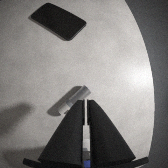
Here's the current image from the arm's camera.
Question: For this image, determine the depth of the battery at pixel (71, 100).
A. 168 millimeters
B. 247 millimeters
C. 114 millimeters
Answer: A

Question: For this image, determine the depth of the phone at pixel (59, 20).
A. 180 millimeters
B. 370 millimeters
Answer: A

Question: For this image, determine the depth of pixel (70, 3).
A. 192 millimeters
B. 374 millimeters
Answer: A

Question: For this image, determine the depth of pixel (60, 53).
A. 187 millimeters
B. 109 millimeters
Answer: A

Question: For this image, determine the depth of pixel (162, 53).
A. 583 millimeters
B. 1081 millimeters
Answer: B

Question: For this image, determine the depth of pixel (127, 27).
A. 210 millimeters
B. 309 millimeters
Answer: A

